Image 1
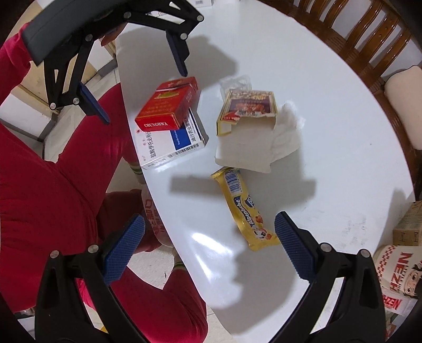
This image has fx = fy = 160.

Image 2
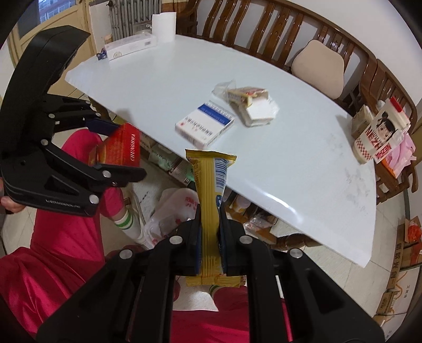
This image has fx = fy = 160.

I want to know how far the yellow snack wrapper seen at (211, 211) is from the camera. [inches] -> 3.8 inches
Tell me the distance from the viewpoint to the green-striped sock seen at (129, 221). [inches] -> 20.0 inches
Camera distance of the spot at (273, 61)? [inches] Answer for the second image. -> 39.0 inches
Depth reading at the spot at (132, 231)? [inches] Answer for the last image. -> 21.3 inches
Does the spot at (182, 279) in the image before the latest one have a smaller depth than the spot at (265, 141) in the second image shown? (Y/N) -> N
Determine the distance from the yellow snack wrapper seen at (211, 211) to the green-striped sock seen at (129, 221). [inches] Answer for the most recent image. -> 20.9 inches
